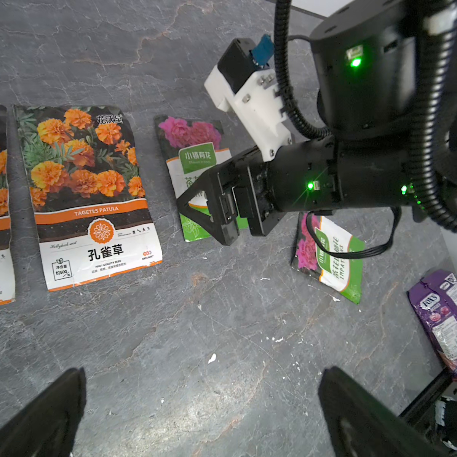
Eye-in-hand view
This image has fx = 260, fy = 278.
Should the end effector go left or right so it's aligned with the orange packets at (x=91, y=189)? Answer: Left.
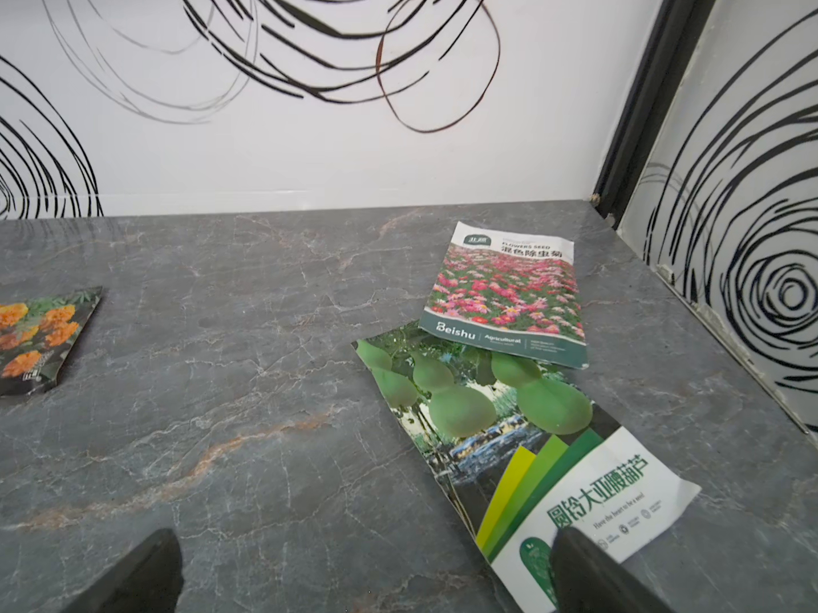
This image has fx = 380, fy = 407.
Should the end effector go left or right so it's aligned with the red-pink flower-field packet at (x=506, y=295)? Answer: Right.
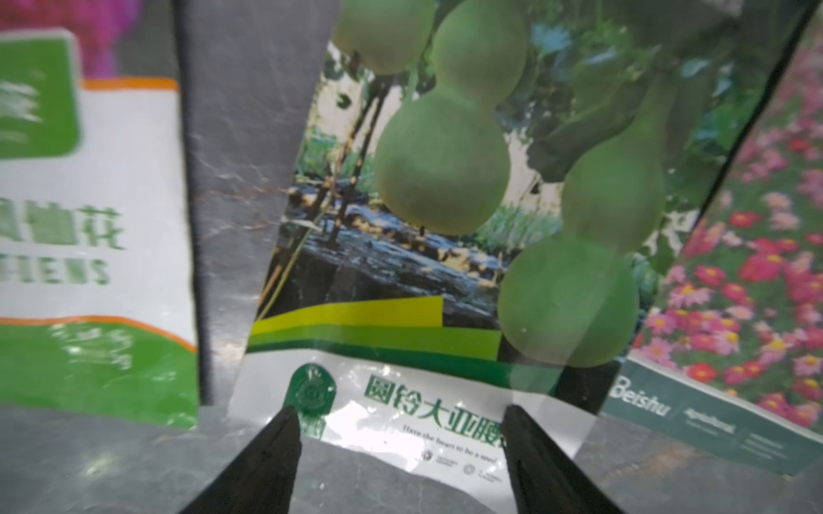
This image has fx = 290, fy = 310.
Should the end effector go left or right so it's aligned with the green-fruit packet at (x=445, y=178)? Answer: Right.
